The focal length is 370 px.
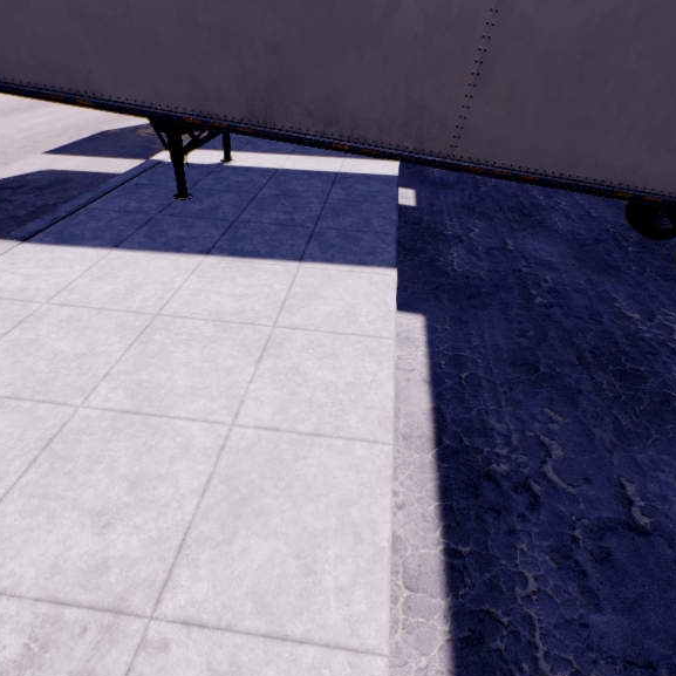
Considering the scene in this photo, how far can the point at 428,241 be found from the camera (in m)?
6.74

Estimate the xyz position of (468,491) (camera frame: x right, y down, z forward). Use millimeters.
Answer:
(1092, 1290, 3106)

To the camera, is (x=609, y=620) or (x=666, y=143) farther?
(x=666, y=143)

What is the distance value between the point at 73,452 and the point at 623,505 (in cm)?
439

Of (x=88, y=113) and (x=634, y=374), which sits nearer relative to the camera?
(x=634, y=374)

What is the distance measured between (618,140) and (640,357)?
2.92 meters

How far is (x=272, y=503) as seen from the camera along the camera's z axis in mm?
2432

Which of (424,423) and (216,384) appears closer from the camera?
(216,384)

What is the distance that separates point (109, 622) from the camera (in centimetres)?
192

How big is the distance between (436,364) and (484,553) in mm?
2002

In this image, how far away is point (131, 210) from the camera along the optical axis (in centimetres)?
606

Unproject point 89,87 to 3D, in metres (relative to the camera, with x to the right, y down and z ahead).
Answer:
(-3.55, -3.58, 5.48)

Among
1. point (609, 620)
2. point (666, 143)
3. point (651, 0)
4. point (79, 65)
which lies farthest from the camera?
point (79, 65)

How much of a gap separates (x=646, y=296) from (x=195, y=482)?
7012 mm

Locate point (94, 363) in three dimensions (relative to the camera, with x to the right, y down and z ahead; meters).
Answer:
(-2.18, 0.23, 3.38)

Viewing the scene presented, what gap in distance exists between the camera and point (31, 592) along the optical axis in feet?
6.63

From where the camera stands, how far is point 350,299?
4282 millimetres

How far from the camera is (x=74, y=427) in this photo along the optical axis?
2.85 m

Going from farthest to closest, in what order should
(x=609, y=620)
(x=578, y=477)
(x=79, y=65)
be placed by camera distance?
(x=79, y=65) → (x=578, y=477) → (x=609, y=620)

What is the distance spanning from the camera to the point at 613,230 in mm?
8079

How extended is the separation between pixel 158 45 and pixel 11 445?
5.19 meters

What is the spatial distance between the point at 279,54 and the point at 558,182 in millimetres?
4212

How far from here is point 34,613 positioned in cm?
195
